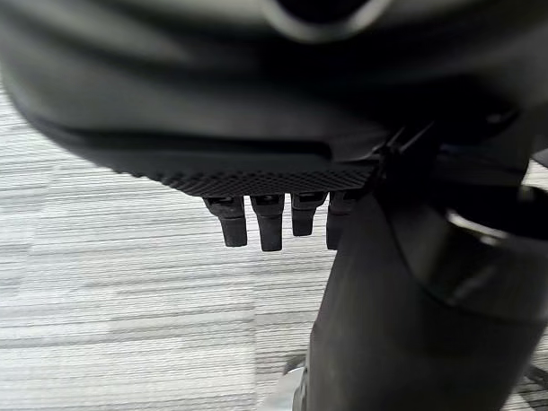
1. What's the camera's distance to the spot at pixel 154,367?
455 millimetres
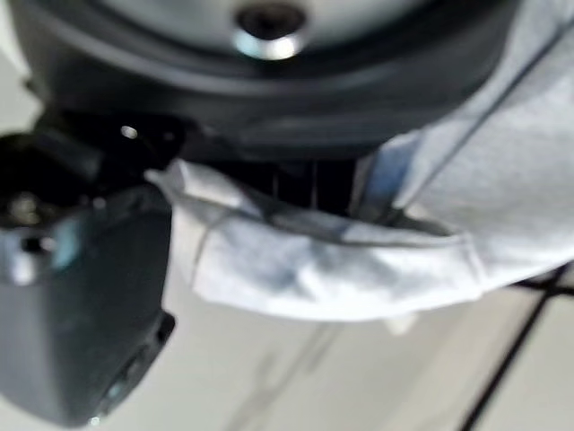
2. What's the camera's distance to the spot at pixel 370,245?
85 millimetres
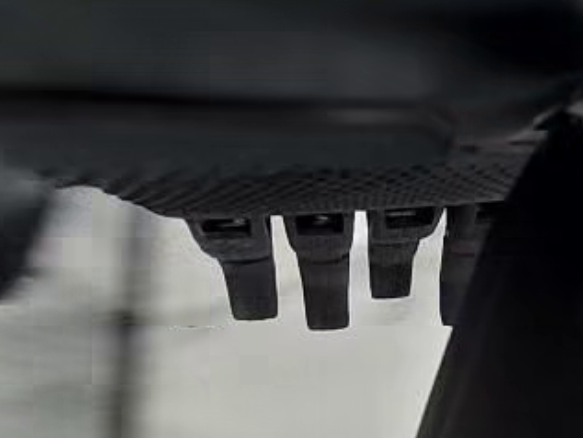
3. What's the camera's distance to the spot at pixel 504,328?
78 millimetres
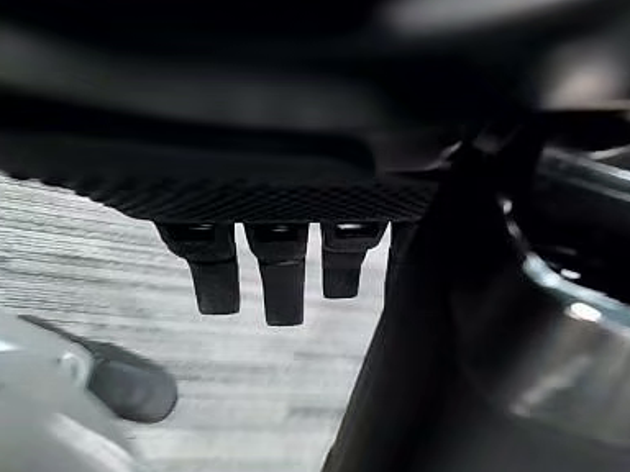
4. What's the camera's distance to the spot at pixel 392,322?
71 millimetres
